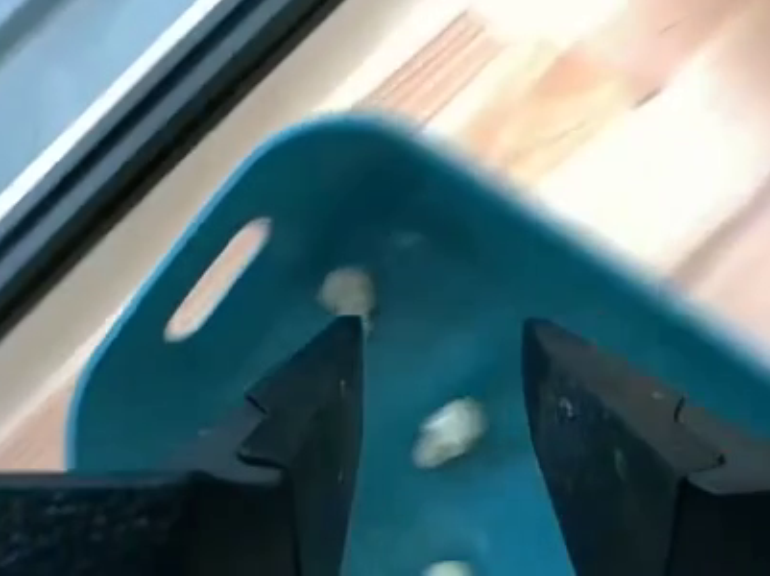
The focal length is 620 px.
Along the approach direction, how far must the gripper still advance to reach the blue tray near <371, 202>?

0.059 m

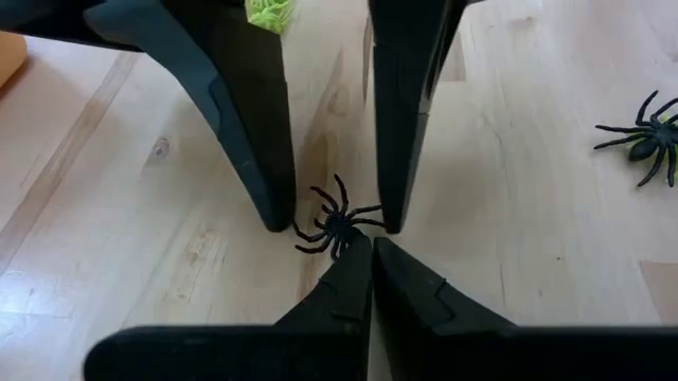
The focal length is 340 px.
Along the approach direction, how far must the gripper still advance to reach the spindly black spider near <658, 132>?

0.022 m

